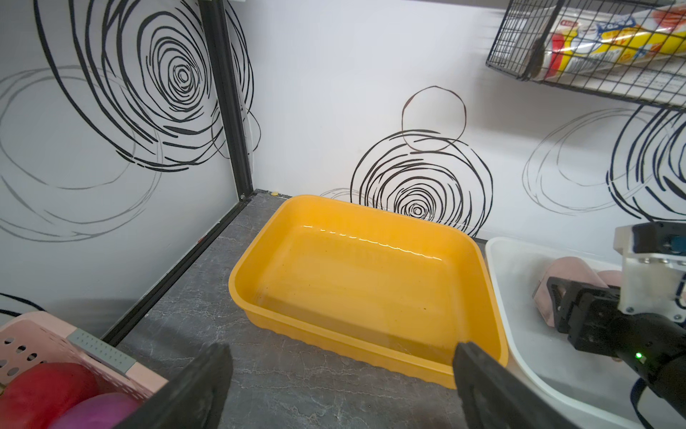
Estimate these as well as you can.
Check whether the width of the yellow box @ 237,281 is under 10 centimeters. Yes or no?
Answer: no
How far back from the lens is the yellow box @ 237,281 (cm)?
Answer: About 31.7 centimeters from the camera.
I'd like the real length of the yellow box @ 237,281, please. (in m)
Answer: I'd guess 0.352 meters.
